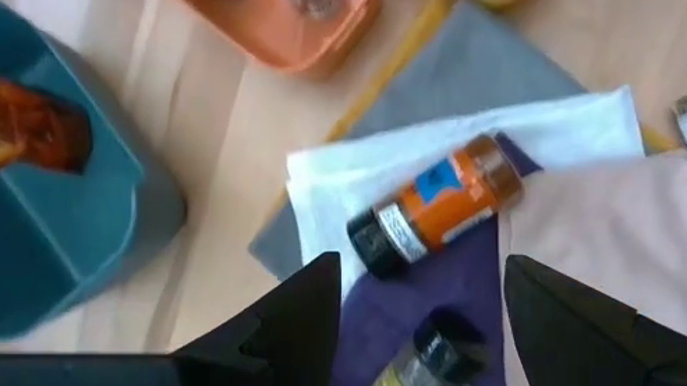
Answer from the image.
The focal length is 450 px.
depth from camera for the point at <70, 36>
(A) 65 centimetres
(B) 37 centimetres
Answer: B
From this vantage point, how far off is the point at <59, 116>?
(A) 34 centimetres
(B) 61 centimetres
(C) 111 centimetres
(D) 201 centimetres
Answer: A
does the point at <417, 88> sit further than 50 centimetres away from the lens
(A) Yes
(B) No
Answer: B
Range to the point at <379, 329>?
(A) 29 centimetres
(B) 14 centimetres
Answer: A
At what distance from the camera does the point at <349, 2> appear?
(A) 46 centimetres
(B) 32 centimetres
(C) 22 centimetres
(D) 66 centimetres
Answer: B
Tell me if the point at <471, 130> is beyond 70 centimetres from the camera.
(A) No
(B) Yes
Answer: A
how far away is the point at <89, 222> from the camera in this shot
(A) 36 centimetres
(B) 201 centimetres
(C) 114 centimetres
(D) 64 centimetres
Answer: A
